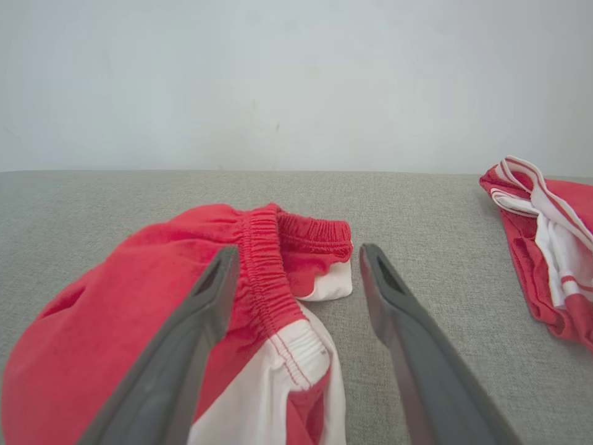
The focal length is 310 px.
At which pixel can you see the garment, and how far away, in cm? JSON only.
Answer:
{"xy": [160, 296], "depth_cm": 12.6}

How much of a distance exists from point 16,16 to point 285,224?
637mm

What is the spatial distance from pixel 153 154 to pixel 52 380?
534 millimetres

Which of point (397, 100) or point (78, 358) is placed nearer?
point (78, 358)

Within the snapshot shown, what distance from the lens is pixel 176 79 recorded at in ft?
1.632

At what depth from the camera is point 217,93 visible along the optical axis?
0.495 m

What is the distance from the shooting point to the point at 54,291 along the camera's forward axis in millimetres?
236

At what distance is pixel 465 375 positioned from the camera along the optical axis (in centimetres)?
6.0

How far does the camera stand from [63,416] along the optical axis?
0.347ft

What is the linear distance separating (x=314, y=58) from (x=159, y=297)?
1.374ft

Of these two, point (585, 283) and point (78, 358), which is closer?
point (78, 358)

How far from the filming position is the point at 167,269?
0.133 metres

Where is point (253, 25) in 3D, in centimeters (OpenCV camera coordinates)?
(-5.9, -27.3, 43.4)

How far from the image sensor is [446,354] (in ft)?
0.213

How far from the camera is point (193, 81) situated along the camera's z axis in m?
0.494

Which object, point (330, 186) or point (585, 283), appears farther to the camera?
point (330, 186)

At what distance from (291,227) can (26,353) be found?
0.456 ft

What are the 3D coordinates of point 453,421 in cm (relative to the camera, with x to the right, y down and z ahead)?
(3.0, 3.8, 5.3)
